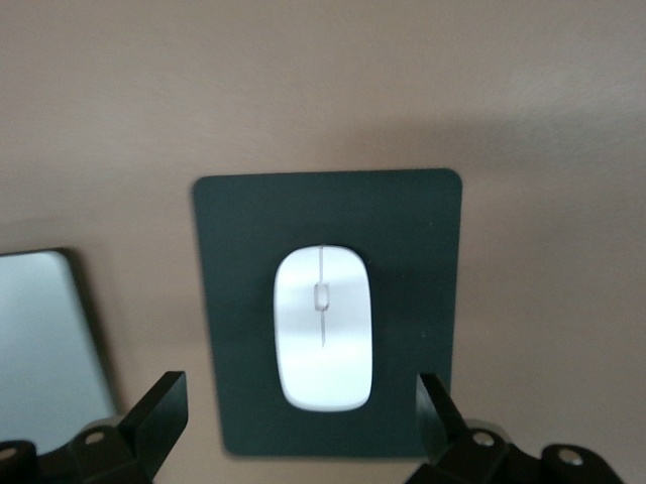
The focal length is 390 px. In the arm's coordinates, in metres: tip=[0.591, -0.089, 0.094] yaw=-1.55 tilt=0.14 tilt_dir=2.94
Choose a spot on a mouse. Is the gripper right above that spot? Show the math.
Mouse: pixel (323, 329)
Spot straight below the gripper: (312, 322)
Error right in the picture: about 0.006 m
Error up in the picture: about -0.004 m
Picture right, in the arm's axes = (cos(yaw), sin(yaw)) = (cos(-1.55), sin(-1.55)) = (0.021, -1.000)
Picture up, in the arm's axes = (-sin(yaw), cos(yaw)) = (1.000, 0.021)
Move = error right * picture right + error up * picture up = 0.006 * (0.021, -1.000) + (-0.004) * (1.000, 0.021) = (-0.004, -0.006) m
New position = tip + move = (0.591, -0.089) + (-0.004, -0.006) = (0.587, -0.095) m
Length of the move = sqrt((-0.004)^2 + (-0.006)^2) = 0.007 m
Lined up (within 0.02 m)? 0.007 < 0.02, so yes
